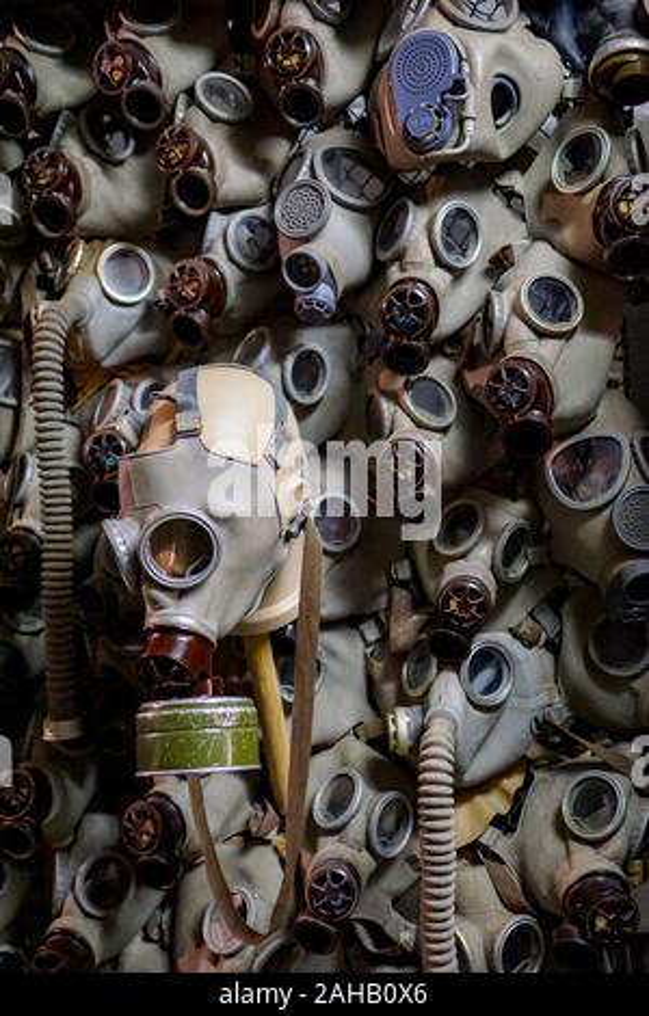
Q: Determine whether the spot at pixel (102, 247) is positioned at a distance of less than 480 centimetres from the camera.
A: yes
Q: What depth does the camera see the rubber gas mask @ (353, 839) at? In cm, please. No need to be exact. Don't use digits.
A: one hundred seventy-nine centimetres
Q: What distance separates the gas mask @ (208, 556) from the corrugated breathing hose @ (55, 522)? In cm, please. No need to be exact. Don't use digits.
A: twenty-eight centimetres
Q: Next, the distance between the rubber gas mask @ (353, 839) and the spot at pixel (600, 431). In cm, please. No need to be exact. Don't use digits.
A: forty-nine centimetres
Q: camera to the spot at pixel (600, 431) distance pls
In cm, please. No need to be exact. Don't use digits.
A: one hundred seventy-five centimetres
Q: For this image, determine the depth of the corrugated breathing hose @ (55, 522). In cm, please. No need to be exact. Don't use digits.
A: one hundred seventy-nine centimetres
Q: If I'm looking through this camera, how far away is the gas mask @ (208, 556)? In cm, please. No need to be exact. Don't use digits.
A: one hundred fifty-seven centimetres
